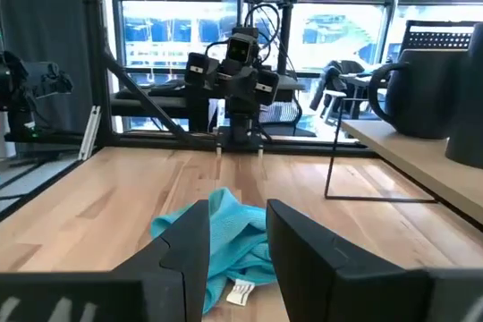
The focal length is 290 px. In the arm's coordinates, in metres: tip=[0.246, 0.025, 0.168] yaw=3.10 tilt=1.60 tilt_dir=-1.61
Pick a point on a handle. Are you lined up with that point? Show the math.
Handle: pixel (374, 101)
Where the gripper would land if lowered straight down: below the image
Offset right in the image ≈ 0.214 m
Offset up in the image ≈ 0.314 m
Image right, in the arm's axes = (cos(yaw), sin(yaw)) = (cos(3.10), sin(3.10)) = (-0.999, 0.042)
Image up, in the arm's axes = (-sin(yaw), cos(yaw)) = (-0.042, -0.999)
Move = offset right * image right + offset up * image up = 0.214 * (-0.999, 0.042) + 0.314 * (-0.042, -0.999) = (-0.227, -0.305) m
New position = tip + move = (0.246, 0.025) + (-0.227, -0.305) = (0.019, -0.280) m
Distance to move = sqrt((-0.227)^2 + (-0.305)^2) = 0.380 m
Lined up (within 0.02 m)? 0.380 >= 0.02, so no
